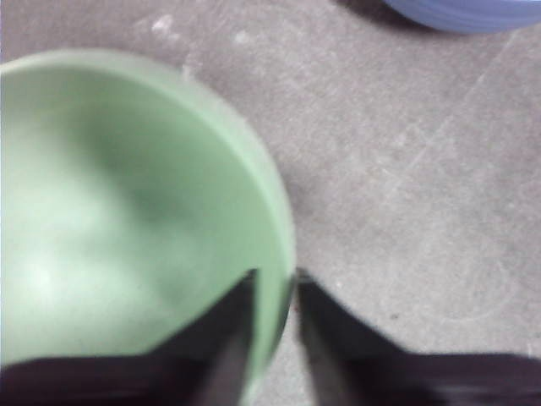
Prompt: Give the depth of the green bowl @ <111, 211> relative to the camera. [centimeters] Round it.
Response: 19 cm

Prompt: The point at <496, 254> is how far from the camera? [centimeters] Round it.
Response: 20 cm

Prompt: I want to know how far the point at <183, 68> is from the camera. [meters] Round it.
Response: 0.22 m

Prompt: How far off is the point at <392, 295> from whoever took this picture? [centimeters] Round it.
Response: 20 cm

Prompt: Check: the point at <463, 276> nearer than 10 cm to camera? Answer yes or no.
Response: no

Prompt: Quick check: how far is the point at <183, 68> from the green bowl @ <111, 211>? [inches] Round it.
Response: 4 in

